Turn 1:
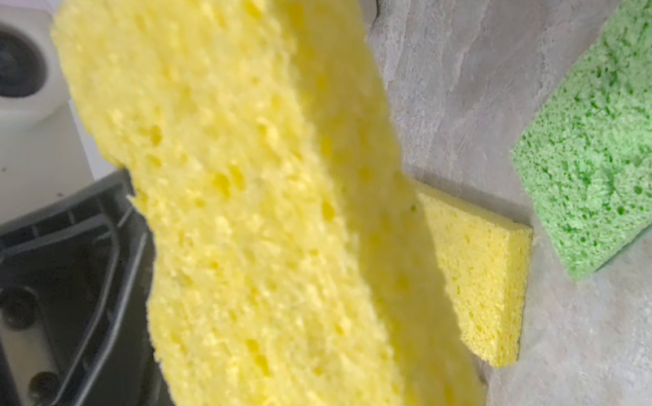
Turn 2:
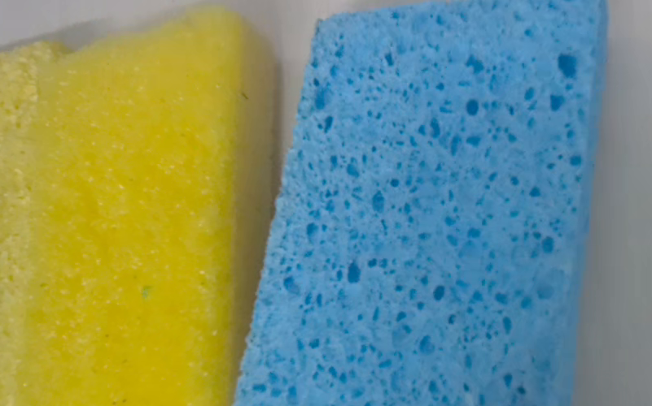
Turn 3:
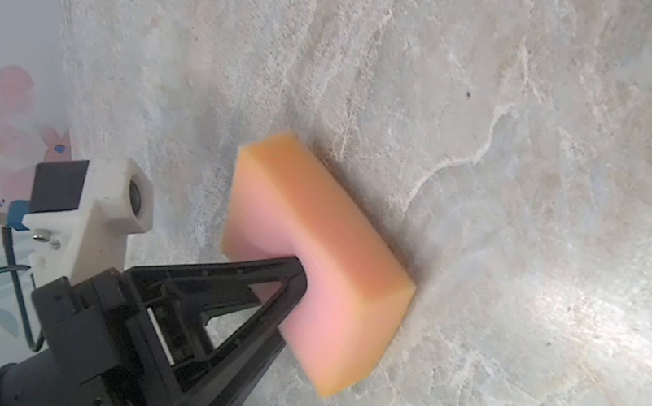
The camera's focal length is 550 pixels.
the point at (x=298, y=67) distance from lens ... 0.287 m.
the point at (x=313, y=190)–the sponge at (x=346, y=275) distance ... 0.045 m.
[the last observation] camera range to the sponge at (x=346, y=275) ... 0.240 m.
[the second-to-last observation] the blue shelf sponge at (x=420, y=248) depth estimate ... 0.122 m.
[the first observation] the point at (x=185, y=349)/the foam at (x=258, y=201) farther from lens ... The point at (x=185, y=349).
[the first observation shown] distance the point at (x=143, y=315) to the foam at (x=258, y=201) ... 0.063 m.
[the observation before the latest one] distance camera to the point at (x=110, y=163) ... 0.170 m.
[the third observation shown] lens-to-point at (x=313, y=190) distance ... 0.265 m.
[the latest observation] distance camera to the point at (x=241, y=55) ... 0.323 m.
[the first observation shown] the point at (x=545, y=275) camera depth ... 0.266 m.
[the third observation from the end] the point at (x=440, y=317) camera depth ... 0.084 m.
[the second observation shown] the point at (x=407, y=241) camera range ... 0.125 m.
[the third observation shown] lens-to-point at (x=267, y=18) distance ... 0.300 m.
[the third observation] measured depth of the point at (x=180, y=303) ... 0.264 m.
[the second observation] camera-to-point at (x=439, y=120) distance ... 0.128 m.
